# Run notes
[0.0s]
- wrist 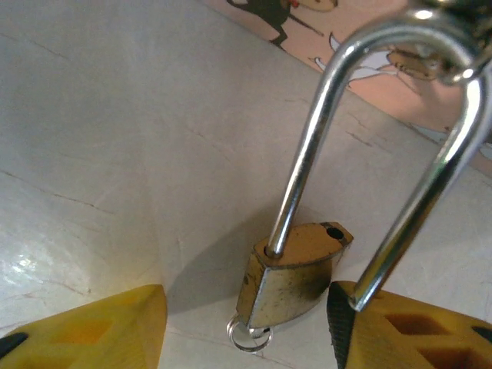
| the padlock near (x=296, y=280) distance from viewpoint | 0.08 m |
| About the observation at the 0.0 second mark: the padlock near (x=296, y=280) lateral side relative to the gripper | right |
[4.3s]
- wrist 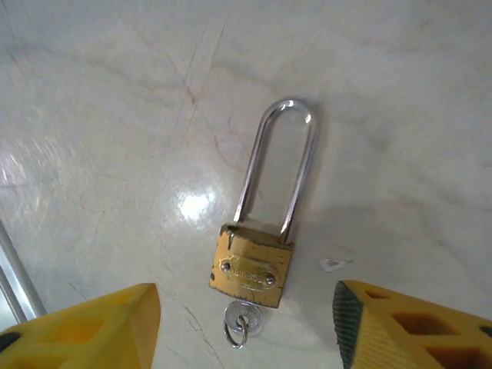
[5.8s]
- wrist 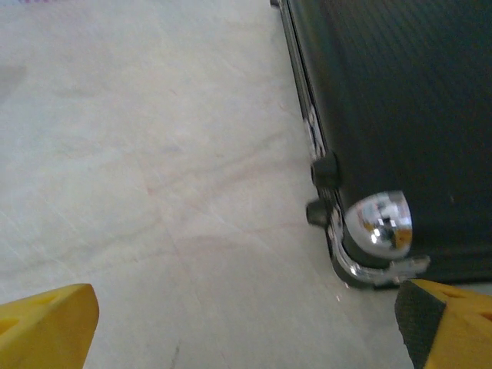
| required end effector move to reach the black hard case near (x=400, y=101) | 0.06 m to the right; 0.05 m up; 0.05 m forward |
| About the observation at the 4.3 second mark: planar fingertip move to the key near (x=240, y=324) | 0.00 m to the left; 0.04 m down |
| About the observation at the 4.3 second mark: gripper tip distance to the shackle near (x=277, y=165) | 0.05 m |
